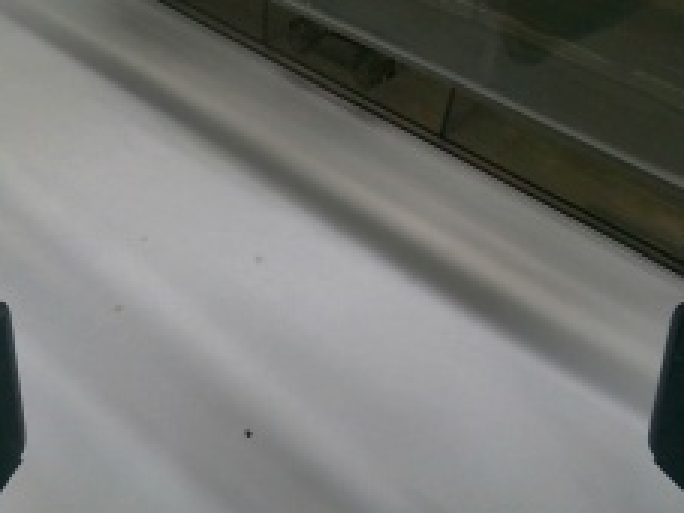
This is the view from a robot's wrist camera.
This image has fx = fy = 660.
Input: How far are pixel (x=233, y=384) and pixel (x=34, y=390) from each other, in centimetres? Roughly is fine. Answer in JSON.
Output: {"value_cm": 4}
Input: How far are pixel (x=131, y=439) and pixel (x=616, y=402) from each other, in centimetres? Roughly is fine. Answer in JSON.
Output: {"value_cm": 10}
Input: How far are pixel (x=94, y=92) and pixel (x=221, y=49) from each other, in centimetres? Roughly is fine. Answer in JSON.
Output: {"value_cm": 5}
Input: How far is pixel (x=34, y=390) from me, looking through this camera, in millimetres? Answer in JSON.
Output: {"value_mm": 126}
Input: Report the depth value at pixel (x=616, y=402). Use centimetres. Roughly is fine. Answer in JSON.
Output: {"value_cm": 14}
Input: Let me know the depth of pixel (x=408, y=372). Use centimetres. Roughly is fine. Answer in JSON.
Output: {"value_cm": 14}
